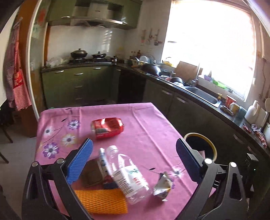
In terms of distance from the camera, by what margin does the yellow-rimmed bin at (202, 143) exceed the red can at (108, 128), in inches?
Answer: 6.7
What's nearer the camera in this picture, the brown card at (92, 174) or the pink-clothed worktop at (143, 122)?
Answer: brown card
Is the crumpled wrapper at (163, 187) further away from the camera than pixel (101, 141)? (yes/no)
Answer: No.
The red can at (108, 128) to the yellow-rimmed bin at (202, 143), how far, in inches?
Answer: 21.9
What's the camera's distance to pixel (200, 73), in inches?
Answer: 43.4
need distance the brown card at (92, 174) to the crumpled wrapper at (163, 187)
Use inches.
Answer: 7.1
